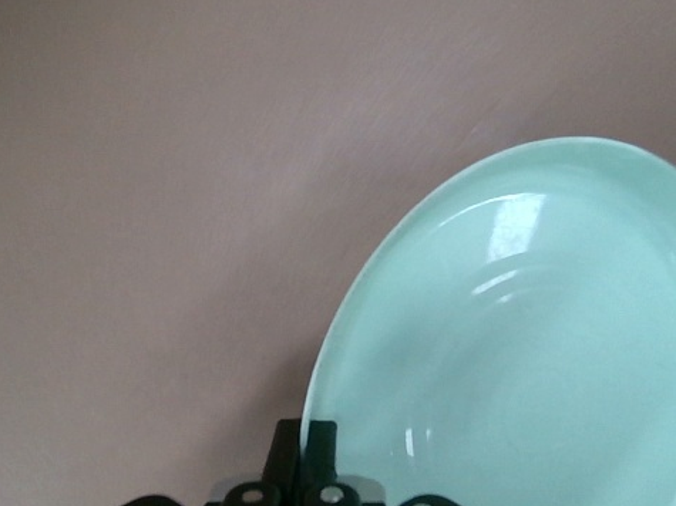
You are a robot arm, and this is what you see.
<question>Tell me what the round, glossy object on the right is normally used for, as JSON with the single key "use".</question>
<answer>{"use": "serving or holding food"}</answer>
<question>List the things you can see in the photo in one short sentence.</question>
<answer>A shiny mint-green plate, black gripper jaws and a plain brownish surface are in view.</answer>
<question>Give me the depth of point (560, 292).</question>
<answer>approx. 169 millimetres</answer>
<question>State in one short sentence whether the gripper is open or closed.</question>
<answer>The gripper is closed on the rim of the plate.</answer>
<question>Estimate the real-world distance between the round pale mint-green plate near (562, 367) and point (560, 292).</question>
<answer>approx. 24 millimetres</answer>
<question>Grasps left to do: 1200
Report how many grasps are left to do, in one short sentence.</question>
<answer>There are 1200 grasps left to do.</answer>
